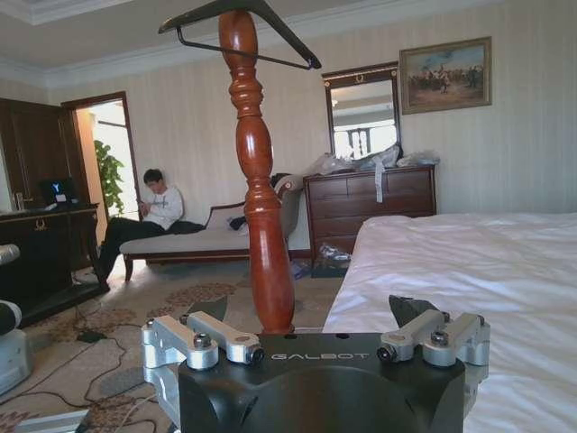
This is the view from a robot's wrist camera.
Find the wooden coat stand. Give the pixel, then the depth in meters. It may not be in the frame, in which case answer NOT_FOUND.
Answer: (262, 217), 0.79 metres
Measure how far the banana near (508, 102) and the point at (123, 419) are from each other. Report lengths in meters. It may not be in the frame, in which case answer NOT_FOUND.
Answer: NOT_FOUND
